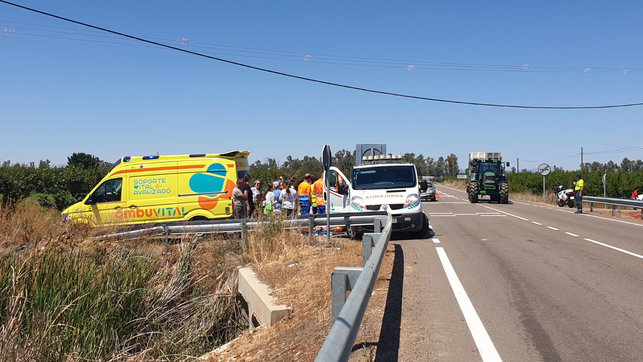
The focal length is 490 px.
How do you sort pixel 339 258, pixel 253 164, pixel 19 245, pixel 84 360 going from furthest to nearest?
1. pixel 253 164
2. pixel 339 258
3. pixel 19 245
4. pixel 84 360

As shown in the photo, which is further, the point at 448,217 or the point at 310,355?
the point at 448,217

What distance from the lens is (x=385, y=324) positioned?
527 cm

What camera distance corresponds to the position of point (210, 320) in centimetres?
754

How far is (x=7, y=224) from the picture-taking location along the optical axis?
9.13m

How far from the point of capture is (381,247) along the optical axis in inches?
258

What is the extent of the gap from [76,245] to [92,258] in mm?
538

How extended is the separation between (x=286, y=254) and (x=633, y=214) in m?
19.6

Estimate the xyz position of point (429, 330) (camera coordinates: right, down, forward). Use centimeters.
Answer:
(113, 156, 515)

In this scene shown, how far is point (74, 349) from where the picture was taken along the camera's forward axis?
17.0 feet

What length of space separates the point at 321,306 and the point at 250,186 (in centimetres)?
844

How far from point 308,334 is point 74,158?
239 ft

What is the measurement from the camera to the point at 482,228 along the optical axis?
16.0 metres

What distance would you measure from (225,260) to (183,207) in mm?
4284

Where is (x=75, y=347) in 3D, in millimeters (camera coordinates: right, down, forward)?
(-2596, 1759, 5215)

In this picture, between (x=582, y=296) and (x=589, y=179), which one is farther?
(x=589, y=179)

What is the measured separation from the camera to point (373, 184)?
14.0 meters

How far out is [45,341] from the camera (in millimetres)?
4914

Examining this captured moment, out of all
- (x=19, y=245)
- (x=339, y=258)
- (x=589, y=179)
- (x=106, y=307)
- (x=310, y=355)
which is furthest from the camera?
(x=589, y=179)

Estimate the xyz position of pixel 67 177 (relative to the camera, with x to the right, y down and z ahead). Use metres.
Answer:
(-14.53, -0.22, 28.27)

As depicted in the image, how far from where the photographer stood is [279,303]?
6215mm

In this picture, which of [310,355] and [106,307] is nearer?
[310,355]

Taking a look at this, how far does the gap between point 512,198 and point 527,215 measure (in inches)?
846
